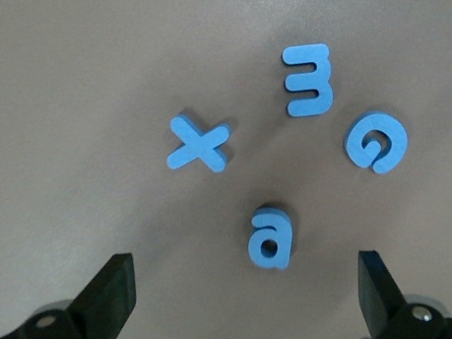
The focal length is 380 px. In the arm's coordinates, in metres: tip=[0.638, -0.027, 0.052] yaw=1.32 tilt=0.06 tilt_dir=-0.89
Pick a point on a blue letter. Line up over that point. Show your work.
Blue letter: at (273, 225)
Going straight down, the gripper lands at: (254, 212)
Error right in the image ≈ 0.011 m
Error up in the image ≈ -0.006 m
Image right, in the arm's axes = (cos(yaw), sin(yaw)) = (cos(1.32), sin(1.32)) = (0.248, 0.969)
Image up, in the arm's axes = (-sin(yaw), cos(yaw)) = (-0.969, 0.248)
Move = error right × image right + error up × image up = 0.011 × (0.248, 0.969) + (-0.006) × (-0.969, 0.248) = (0.009, 0.009) m
Goal = tip + move = (0.638, -0.027) + (0.009, 0.009) = (0.647, -0.018) m
Length of the move = √(0.009² + 0.009²) = 0.013 m
Already lined up (within 0.02 m)? 0.013 < 0.02, so yes
